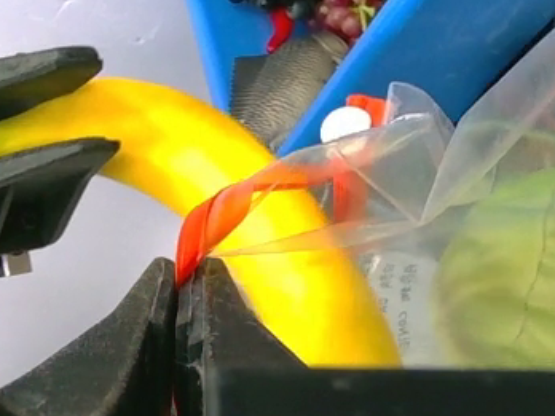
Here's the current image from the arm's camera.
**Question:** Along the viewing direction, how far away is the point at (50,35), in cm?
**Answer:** 65.2 cm

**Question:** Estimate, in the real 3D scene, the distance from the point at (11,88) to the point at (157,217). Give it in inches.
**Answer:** 22.8 in

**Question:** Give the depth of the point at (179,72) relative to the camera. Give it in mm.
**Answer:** 725 mm

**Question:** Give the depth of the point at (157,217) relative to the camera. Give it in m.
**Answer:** 0.766 m

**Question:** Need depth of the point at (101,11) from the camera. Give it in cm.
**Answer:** 66.9 cm

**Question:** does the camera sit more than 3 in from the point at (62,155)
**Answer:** yes

